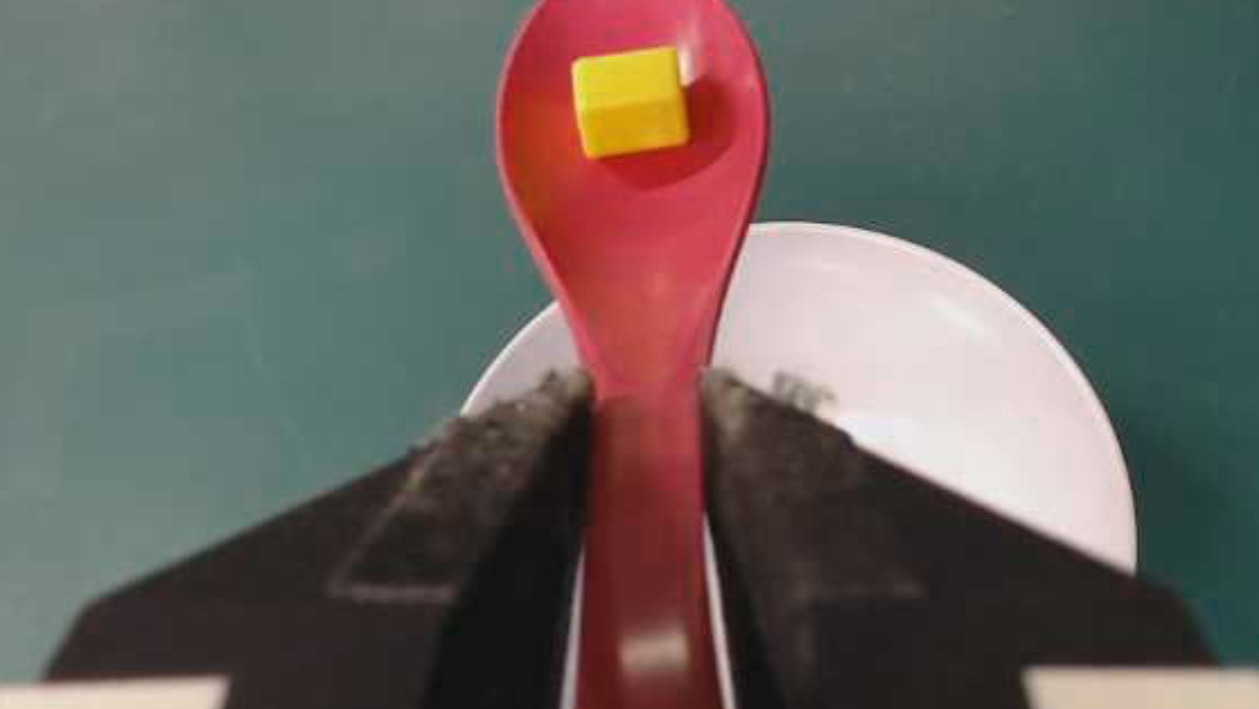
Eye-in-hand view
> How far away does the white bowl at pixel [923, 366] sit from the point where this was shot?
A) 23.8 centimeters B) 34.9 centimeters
B
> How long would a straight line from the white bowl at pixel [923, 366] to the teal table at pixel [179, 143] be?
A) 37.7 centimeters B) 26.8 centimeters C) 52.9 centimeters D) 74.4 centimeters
B
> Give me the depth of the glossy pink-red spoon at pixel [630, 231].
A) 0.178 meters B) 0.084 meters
A
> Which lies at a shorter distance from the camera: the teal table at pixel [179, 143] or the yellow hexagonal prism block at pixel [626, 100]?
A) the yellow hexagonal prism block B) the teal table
A
